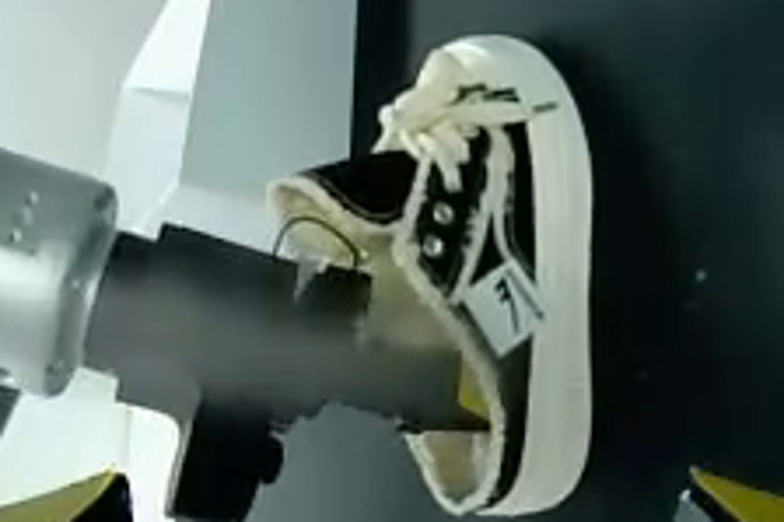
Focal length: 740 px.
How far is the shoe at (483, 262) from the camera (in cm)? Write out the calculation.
Physical size ≈ 18.4 cm
Edge pixels: (390, 107), (590, 441)
Size in the image = √((590 - 390)² + (441 - 107)²) = 389 px
Depth = focal length · physical size / size in the image = 740 · 18.4 / 389 = 35.0 cm
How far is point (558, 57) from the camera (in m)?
0.413
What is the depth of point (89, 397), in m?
1.638
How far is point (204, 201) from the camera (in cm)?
53.8
